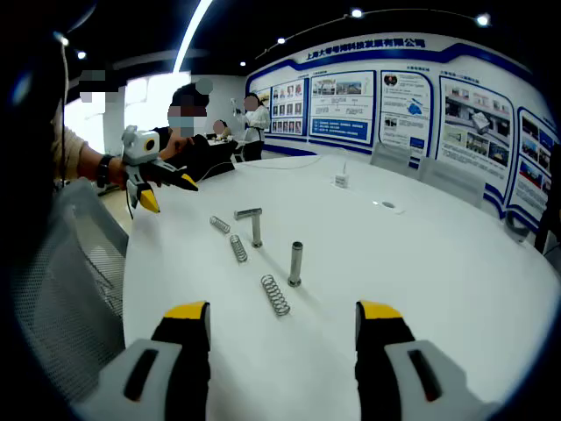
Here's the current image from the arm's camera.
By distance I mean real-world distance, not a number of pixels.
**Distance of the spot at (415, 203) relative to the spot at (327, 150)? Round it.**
approx. 239 cm

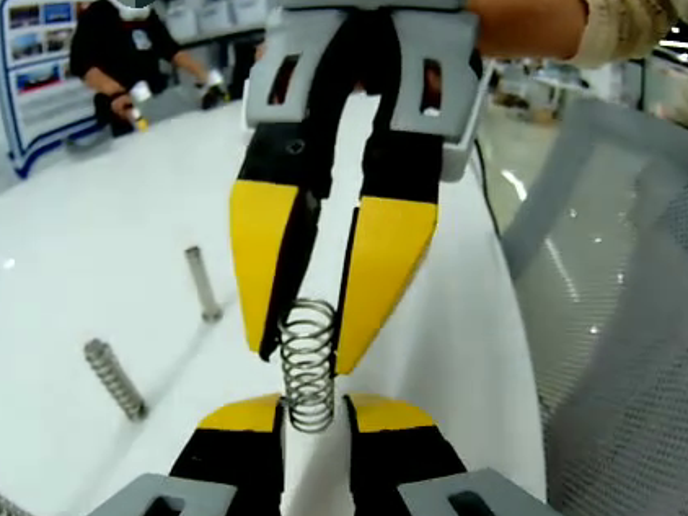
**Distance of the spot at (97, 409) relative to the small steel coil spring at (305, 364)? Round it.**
approx. 17 cm

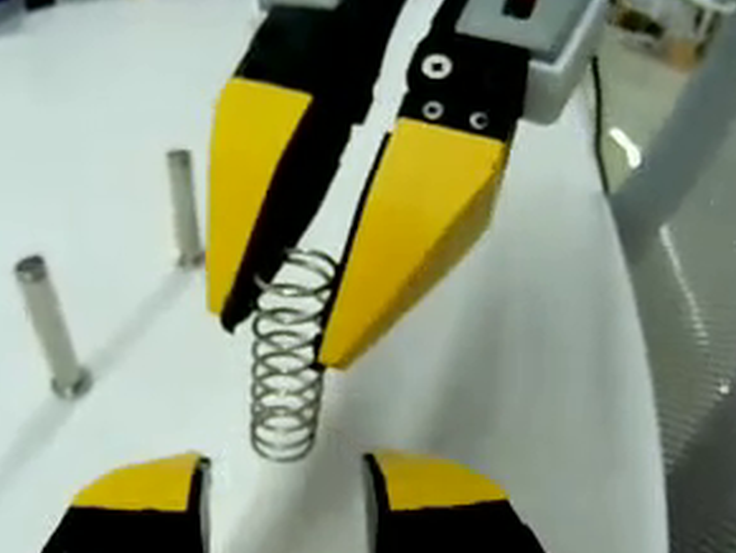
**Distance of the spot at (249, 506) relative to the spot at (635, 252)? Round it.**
approx. 28 cm

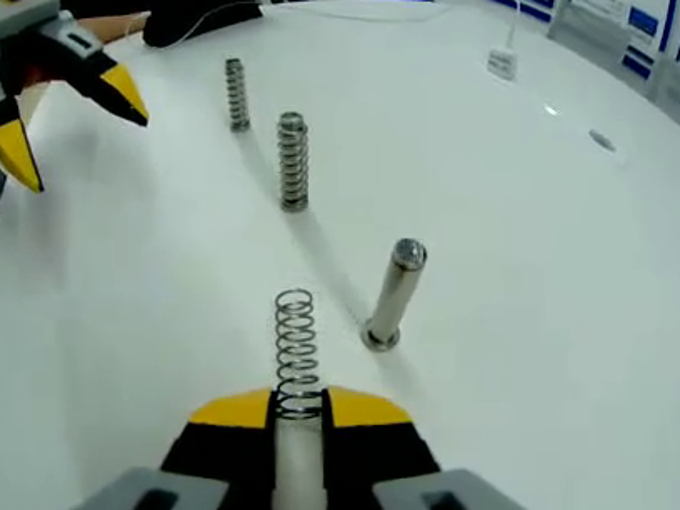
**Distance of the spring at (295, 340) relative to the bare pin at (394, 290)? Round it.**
approx. 5 cm

